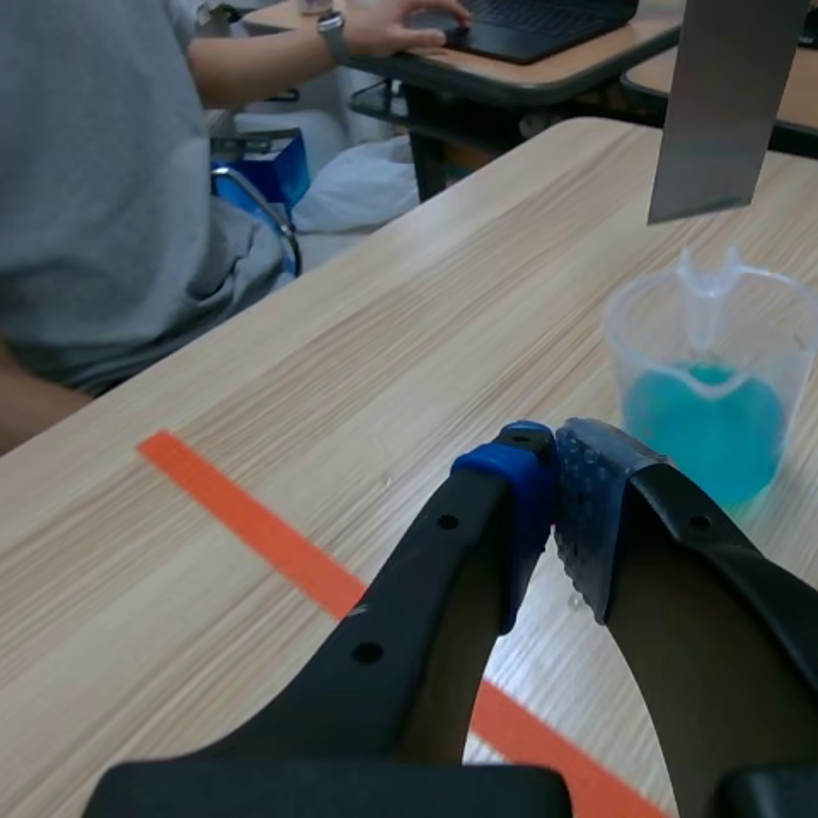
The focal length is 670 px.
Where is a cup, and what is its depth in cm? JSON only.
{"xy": [713, 362], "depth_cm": 34.7}
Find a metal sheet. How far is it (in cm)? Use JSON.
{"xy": [737, 50], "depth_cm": 20.1}
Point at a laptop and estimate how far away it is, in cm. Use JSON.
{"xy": [524, 33], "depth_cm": 89.5}
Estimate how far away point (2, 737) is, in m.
0.269
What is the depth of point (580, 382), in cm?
39.4
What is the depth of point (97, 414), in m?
0.410
